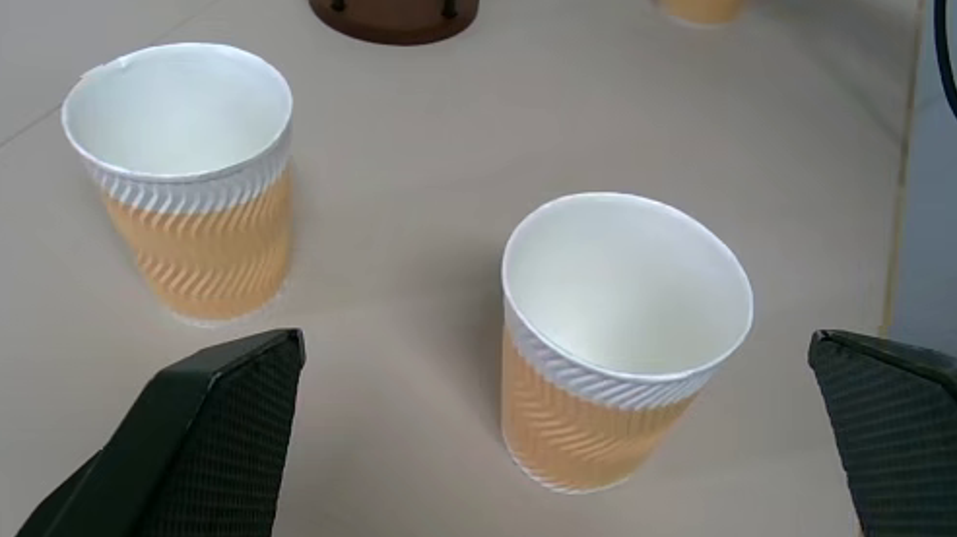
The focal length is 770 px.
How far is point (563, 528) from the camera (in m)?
0.263
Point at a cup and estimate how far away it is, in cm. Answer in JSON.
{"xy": [627, 303], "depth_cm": 25.4}
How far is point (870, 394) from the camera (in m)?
0.090
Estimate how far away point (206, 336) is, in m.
0.298
